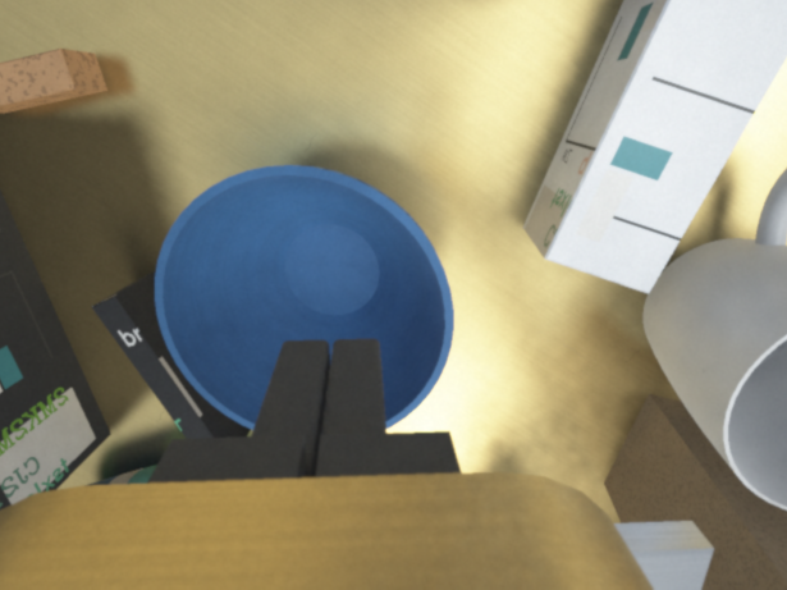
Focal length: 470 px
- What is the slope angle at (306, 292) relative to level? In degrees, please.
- around 0°
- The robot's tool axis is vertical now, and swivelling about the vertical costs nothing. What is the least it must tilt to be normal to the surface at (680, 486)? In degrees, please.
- around 90°
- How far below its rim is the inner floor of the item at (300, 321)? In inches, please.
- around 2.2 inches
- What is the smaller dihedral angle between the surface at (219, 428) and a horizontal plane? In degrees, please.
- around 90°
